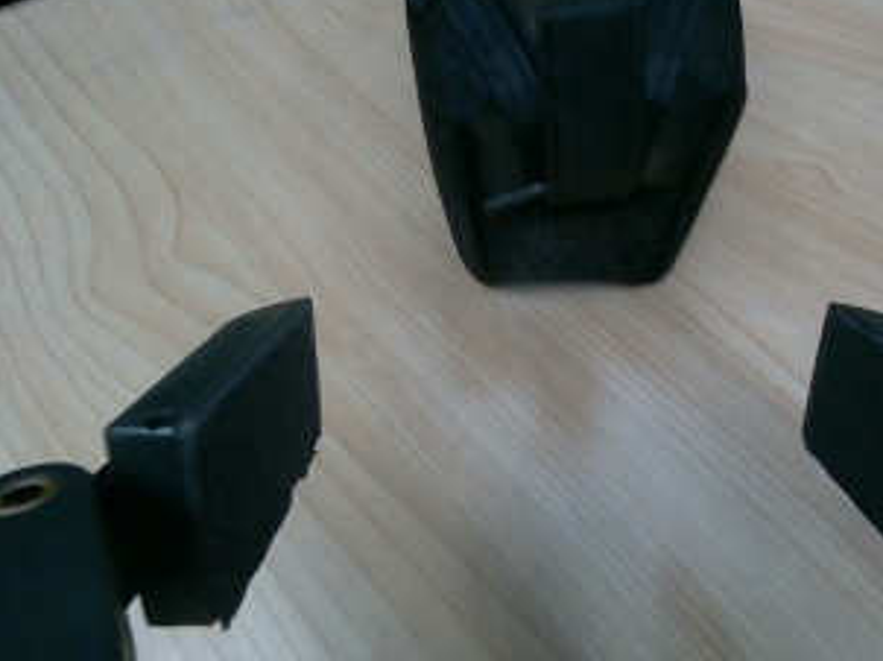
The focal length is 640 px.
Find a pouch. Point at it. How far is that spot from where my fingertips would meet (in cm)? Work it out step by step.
Where the fingertips would meet: pixel (549, 346), depth ≈ 11.2 cm
Pouch: pixel (577, 121), depth ≈ 12.4 cm
Ahead = object depth - fingertip depth = 12.4 - 11.2 = 1.2 cm
Right of the fingertips ≈ 0.7 cm
Down from the fingertips ≈ -4.3 cm
Straight-line distance = √(ahead² + right² + down²) = √(1.2² + 0.7² + (-4.3)²) = 4.5 cm
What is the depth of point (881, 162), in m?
0.204
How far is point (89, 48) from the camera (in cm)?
26.4
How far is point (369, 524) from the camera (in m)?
0.139
